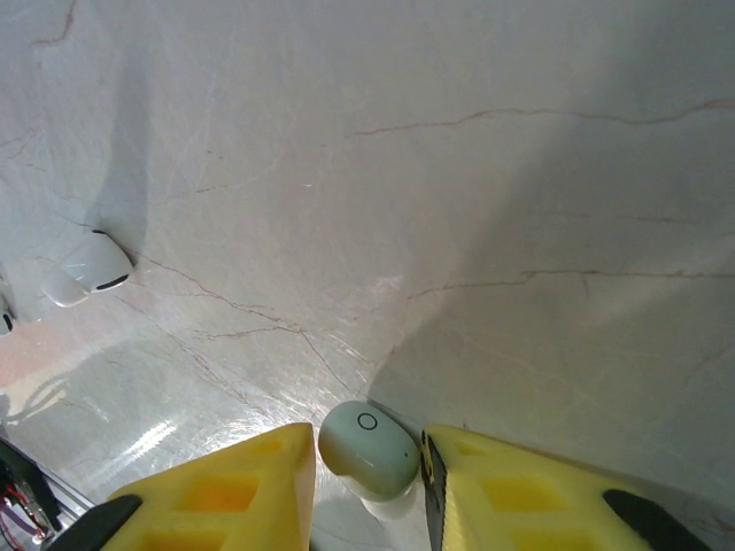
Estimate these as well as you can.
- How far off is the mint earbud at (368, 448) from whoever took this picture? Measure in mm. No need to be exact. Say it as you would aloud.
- Ninety millimetres.
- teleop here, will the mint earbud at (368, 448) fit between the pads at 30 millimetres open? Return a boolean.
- True
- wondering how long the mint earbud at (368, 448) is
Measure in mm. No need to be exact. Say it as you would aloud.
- Twenty-five millimetres.
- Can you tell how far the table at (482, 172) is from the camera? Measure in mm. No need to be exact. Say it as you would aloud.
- Sixty-three millimetres.
